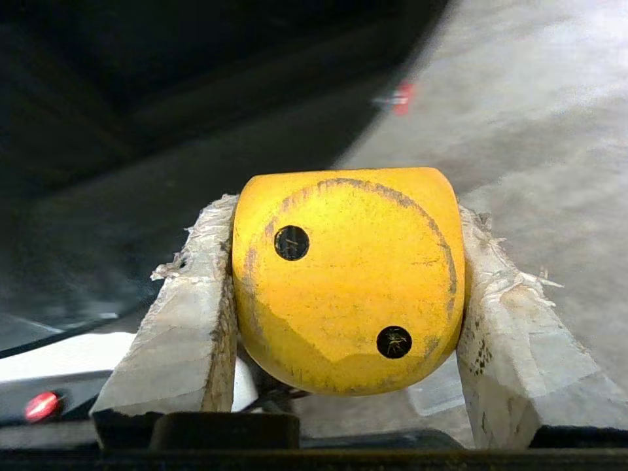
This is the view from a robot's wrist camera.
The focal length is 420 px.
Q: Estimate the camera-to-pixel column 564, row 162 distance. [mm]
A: 692mm.
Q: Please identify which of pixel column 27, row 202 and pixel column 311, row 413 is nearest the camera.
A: Pixel column 27, row 202.
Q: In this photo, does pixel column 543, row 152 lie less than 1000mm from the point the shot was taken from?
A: Yes.
